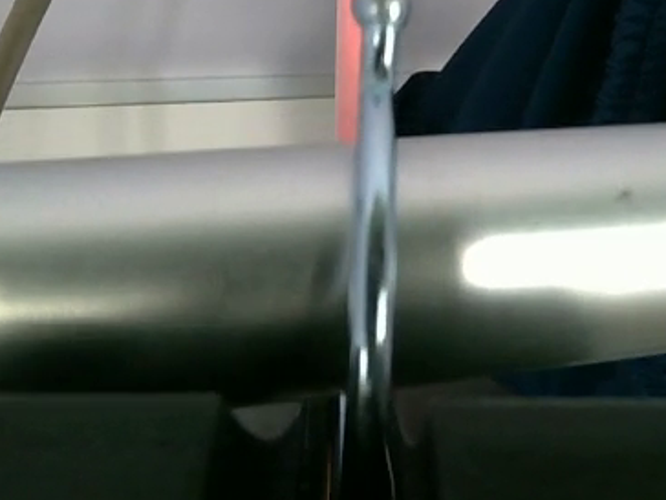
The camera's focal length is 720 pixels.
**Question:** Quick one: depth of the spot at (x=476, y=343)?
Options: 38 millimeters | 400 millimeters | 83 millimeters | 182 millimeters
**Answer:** 83 millimeters

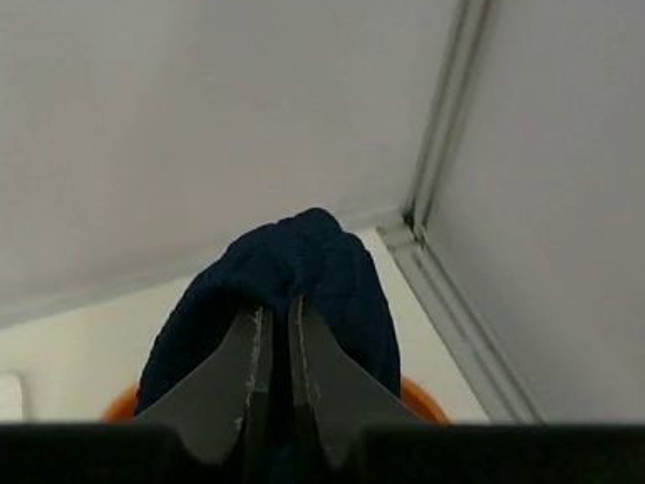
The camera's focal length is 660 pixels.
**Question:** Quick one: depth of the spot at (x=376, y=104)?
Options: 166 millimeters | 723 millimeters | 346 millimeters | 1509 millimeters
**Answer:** 723 millimeters

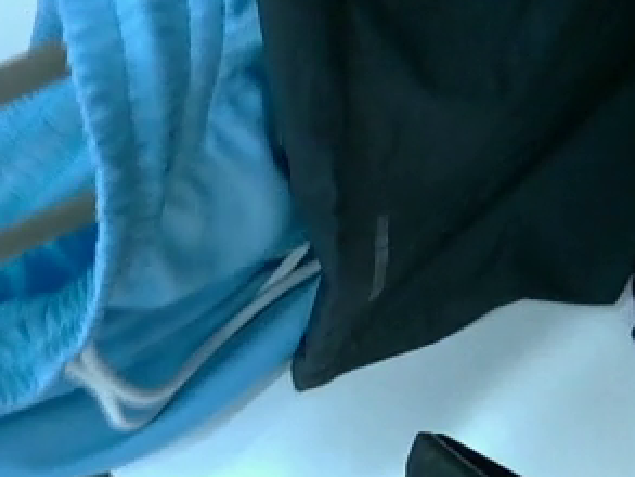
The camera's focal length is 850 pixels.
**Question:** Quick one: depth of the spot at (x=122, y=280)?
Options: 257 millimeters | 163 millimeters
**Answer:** 257 millimeters

